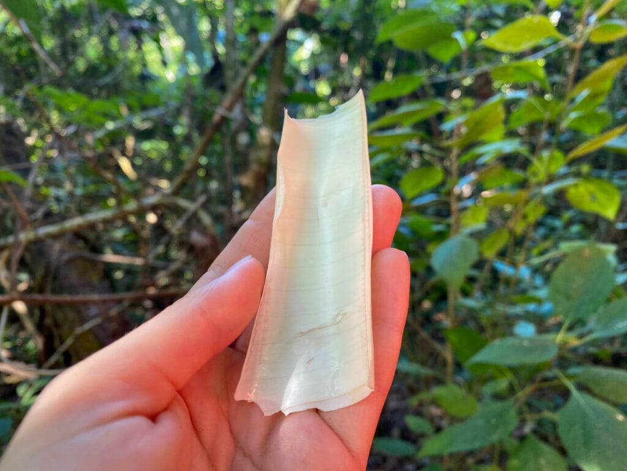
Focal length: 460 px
[request] camera to the green leaf at (474, 429) distance pls
I need it in inches.
[reply] around 14.6 inches
